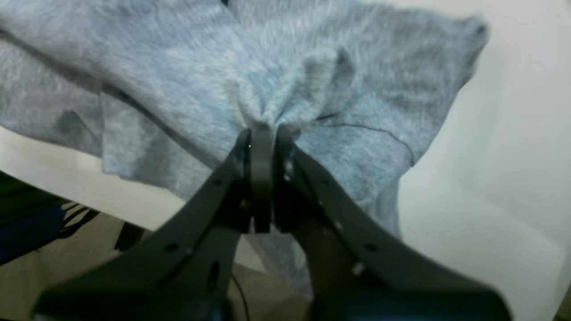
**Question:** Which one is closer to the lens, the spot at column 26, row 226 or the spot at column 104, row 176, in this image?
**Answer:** The nearer one is the spot at column 104, row 176.

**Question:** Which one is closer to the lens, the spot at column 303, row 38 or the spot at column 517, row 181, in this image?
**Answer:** The nearer one is the spot at column 303, row 38.

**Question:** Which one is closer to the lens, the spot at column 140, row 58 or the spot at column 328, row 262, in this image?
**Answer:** The nearer one is the spot at column 328, row 262.

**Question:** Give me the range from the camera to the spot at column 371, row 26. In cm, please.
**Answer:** About 16.3 cm from the camera.

